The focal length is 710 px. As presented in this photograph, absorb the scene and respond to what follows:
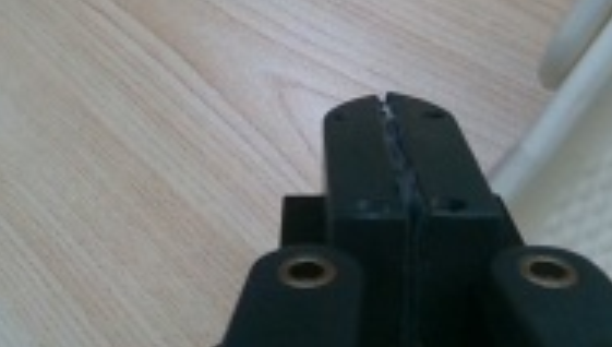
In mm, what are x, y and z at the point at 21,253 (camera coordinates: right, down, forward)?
(-74, 21, 190)

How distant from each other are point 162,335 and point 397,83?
85 millimetres

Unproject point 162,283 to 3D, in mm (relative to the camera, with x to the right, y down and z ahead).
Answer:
(-35, 26, 176)

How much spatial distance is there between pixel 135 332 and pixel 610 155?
0.387 feet

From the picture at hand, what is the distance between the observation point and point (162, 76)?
204 millimetres

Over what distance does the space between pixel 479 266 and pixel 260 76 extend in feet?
0.416

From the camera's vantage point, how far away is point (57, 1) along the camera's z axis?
0.229m

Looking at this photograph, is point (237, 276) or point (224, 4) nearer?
point (237, 276)

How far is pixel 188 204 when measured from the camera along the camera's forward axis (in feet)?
0.602

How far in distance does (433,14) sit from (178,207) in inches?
3.36

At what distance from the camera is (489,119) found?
17.3 cm

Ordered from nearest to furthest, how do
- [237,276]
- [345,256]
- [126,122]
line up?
1. [345,256]
2. [237,276]
3. [126,122]

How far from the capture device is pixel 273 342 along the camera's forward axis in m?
0.064

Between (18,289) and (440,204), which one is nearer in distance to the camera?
(440,204)

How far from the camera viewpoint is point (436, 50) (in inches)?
7.32

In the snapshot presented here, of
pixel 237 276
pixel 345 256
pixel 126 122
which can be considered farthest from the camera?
pixel 126 122

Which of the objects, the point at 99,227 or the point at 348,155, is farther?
the point at 99,227

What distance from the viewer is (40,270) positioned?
0.611 feet

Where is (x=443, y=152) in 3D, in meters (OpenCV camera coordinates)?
(0.018, -0.003, 0.092)

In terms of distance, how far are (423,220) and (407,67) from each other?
113 mm

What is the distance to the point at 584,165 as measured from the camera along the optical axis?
16.3cm

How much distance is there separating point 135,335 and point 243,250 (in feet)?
0.104

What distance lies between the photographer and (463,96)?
0.178 meters
